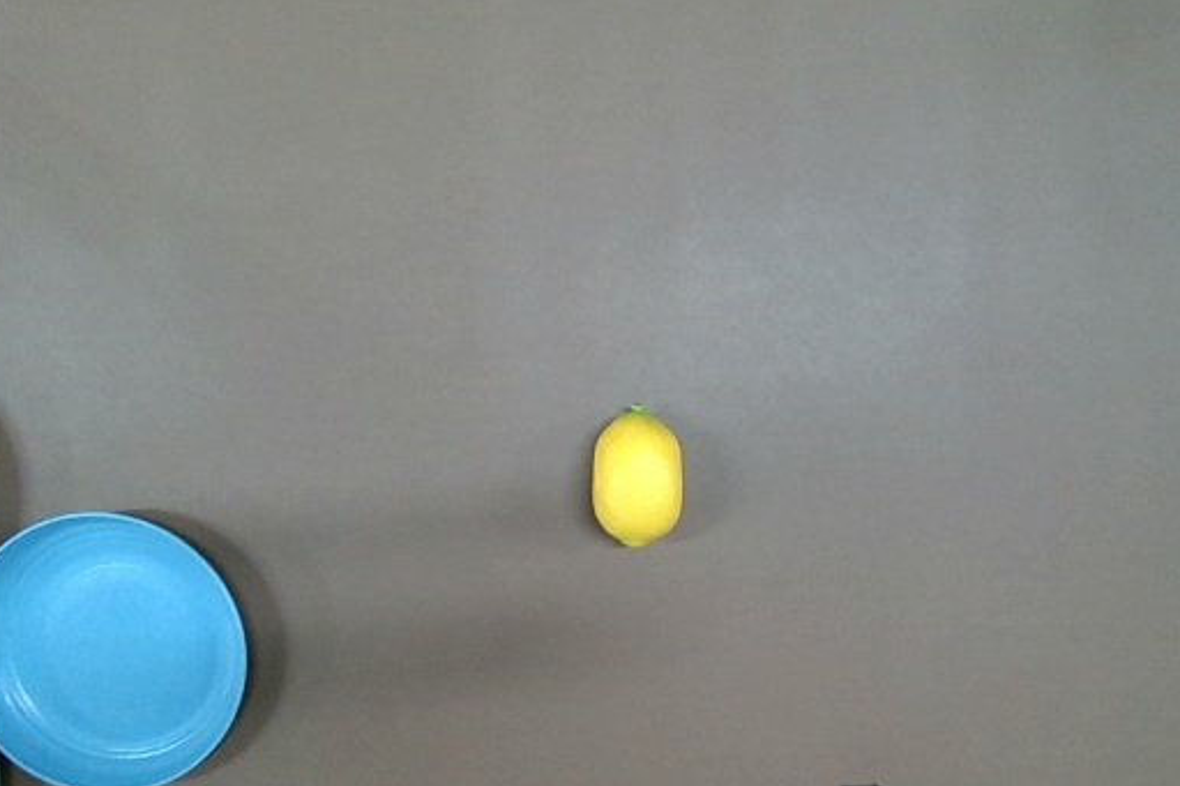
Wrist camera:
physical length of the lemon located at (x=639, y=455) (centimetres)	9
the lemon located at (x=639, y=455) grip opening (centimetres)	5
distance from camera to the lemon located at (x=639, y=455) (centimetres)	55
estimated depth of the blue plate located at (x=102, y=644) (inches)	24
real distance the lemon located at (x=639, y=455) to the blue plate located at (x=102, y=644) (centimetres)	40
